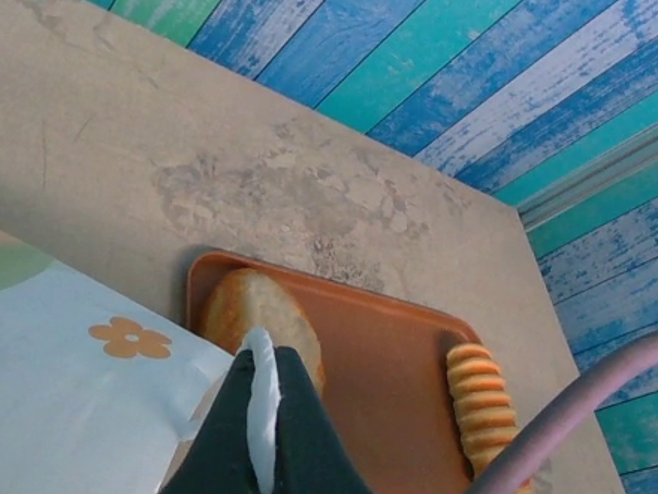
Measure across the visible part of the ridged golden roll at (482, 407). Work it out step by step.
Real size ≈ 5.5 cm
Edges: (456, 413), (510, 401)
Size in pixels = sqrt((510 - 456)^2 + (413 - 401)^2) = 55 px
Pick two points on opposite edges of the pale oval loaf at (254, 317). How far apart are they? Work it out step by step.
Real size ≈ 9.2 cm
Edges: (210, 295), (321, 350)
Size in pixels = sqrt((321 - 210)^2 + (350 - 295)^2) = 124 px
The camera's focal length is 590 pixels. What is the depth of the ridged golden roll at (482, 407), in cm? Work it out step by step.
Depth = focal length * real size / size in pixels = 590 * 5.5 / 55 = 59.0 cm
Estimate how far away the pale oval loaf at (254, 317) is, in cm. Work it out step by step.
Depth = focal length * real size / size in pixels = 590 * 9.2 / 124 = 43.8 cm
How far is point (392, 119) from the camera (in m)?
0.79
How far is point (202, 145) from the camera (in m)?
0.57
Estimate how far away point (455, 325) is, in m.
0.65
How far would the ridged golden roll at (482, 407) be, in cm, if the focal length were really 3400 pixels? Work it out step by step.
Depth = focal length * real size / size in pixels = 3400 * 5.5 / 55 = 340.0 cm
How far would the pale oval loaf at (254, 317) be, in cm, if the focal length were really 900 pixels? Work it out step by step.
Depth = focal length * real size / size in pixels = 900 * 9.2 / 124 = 66.8 cm
